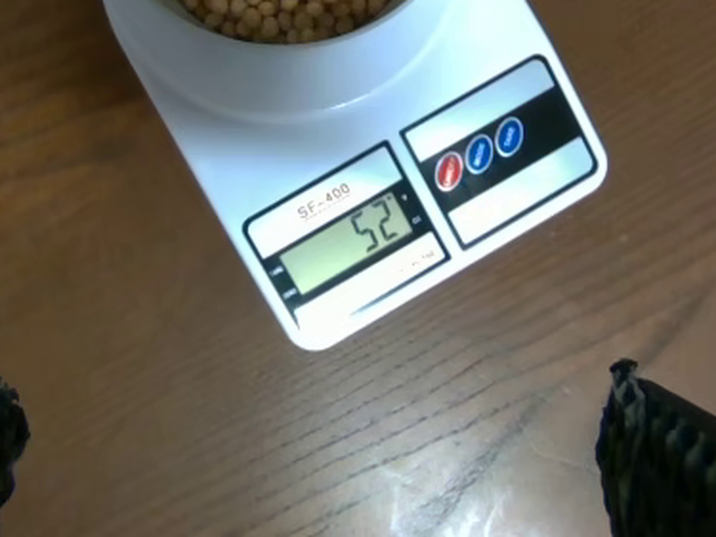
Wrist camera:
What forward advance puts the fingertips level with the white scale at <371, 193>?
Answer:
Roughly 153 millimetres
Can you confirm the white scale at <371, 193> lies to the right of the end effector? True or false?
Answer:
True
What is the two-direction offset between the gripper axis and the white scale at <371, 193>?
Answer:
Right by 24 millimetres / down by 37 millimetres
